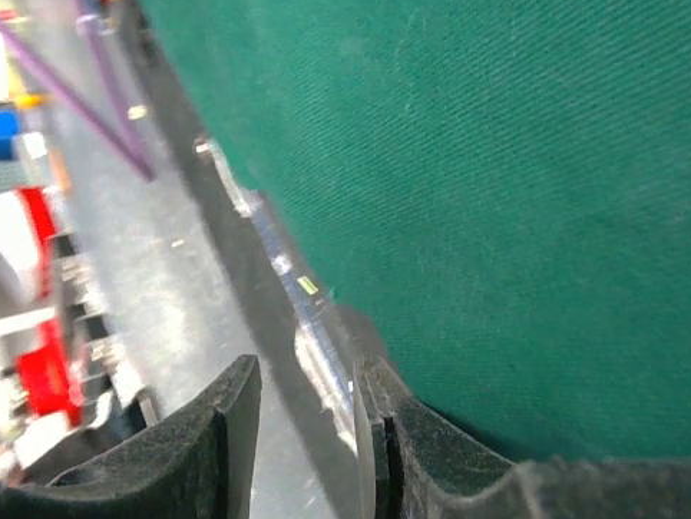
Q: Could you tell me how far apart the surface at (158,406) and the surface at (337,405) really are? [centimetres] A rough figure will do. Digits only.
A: 36
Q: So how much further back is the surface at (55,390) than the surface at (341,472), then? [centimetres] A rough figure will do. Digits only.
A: 58
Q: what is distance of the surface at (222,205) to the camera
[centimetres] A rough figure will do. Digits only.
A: 30
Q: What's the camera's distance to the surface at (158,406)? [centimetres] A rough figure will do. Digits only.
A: 54
